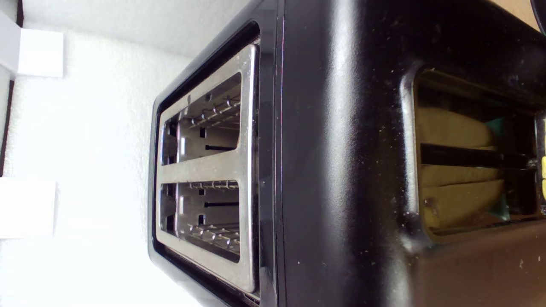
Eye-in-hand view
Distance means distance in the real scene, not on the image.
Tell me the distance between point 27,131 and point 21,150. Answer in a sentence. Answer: As the crow flies, point 27,131 to point 21,150 is 0.029 m.
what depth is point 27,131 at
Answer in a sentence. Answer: The camera depth at point 27,131 is 0.457 m.
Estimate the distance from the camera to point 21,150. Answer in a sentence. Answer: From the lens, point 21,150 is about 0.451 m away.
